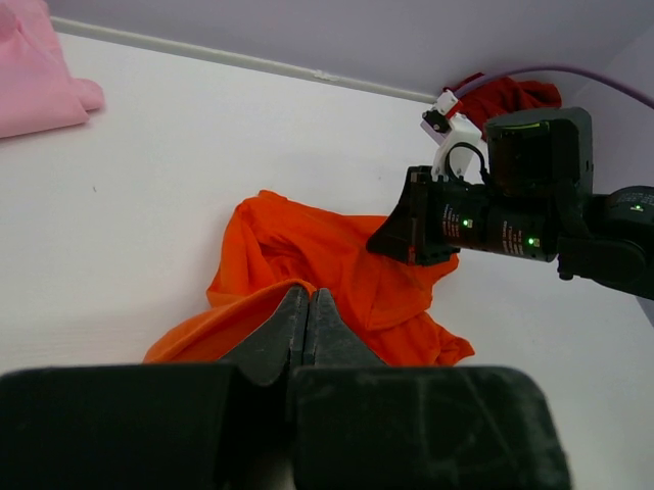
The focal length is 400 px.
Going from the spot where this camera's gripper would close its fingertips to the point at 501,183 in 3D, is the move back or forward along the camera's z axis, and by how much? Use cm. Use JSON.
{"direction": "forward", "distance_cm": 16.6}

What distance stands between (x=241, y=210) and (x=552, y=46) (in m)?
0.665

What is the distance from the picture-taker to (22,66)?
1.379 ft

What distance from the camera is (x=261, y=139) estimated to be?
0.536 meters

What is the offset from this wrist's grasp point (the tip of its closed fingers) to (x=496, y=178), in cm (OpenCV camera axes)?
(13.8, -7.4, 16.8)

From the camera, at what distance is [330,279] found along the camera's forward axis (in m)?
0.435

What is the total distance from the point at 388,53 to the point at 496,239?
46.8 cm

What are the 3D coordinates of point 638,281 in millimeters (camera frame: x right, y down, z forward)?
(212, 21, 272)

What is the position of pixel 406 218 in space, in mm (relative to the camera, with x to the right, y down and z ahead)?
(79, -33, 414)

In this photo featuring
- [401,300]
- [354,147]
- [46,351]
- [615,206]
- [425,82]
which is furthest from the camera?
[425,82]

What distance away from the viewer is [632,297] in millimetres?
675

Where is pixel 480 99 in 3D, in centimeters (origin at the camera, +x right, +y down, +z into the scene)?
(27.6, -27.7, 72.6)

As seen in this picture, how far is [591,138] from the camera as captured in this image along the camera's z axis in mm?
295

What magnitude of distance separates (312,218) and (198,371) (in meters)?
0.432

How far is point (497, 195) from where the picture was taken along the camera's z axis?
1.115 feet

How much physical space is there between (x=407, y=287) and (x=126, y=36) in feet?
1.678

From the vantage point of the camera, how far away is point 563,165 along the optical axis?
0.288 meters

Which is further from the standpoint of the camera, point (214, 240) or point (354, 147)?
point (354, 147)

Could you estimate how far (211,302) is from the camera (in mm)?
369

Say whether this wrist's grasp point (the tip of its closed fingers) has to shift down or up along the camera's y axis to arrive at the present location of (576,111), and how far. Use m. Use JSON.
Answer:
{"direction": "up", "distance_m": 0.116}

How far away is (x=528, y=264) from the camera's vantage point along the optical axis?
61.6 centimetres

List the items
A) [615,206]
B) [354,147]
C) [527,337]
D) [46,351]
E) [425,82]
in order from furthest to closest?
[425,82]
[354,147]
[527,337]
[46,351]
[615,206]

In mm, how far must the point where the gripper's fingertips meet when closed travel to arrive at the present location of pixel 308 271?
287

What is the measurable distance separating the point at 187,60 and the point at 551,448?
25.15 inches

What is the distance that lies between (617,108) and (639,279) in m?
0.667

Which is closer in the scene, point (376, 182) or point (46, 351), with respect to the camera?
point (46, 351)
